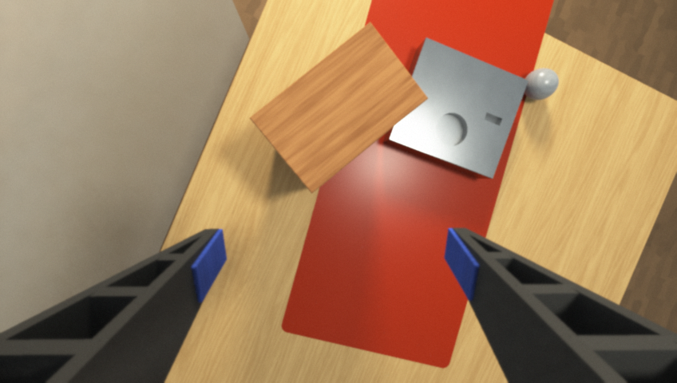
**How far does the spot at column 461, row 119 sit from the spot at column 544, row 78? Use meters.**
0.124 m.

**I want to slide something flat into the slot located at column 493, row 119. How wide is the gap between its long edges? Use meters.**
0.010 m.

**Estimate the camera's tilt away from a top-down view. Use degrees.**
6°.

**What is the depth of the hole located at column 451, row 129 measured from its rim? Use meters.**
0.012 m.

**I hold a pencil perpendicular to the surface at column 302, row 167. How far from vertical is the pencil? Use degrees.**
0°.

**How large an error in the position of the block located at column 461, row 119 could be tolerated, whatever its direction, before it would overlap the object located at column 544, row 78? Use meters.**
0.008 m.

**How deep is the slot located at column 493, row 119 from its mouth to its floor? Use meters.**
0.009 m.

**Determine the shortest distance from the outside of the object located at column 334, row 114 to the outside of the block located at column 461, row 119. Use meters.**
0.011 m.

